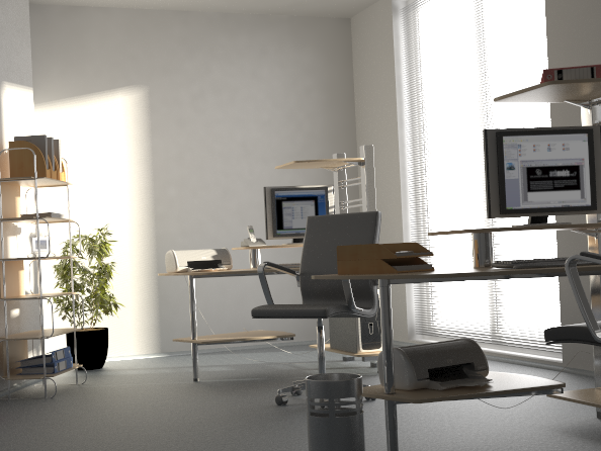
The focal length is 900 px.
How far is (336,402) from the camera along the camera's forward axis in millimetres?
3174

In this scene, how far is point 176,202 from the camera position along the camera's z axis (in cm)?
773

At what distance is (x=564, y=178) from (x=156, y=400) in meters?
2.67

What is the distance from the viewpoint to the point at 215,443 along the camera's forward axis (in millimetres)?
3939

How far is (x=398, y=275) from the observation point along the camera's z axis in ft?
10.6

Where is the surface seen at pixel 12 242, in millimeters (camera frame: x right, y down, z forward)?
(-1958, 113, 6008)

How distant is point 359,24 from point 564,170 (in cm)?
473

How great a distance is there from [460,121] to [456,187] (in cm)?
58

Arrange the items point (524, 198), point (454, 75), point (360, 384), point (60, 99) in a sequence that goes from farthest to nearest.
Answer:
point (60, 99) → point (454, 75) → point (524, 198) → point (360, 384)

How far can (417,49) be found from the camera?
7.51 metres

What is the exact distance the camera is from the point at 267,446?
12.6 ft

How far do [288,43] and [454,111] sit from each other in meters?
1.83

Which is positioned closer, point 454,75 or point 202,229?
point 454,75

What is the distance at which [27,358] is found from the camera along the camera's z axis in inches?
229

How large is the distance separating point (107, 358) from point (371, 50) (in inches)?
140

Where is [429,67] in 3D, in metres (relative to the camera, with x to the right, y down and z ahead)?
(1.03, -1.27, 7.29)

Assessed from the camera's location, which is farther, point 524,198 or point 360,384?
point 524,198

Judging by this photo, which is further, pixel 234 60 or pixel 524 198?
pixel 234 60

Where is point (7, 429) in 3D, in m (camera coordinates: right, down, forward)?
(-1.49, 1.04, 4.47)

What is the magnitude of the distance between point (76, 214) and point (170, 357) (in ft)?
4.70

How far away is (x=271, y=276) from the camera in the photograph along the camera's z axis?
8.03 meters

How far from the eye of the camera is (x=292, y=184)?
8.15m

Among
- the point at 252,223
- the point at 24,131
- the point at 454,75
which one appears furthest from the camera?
the point at 252,223
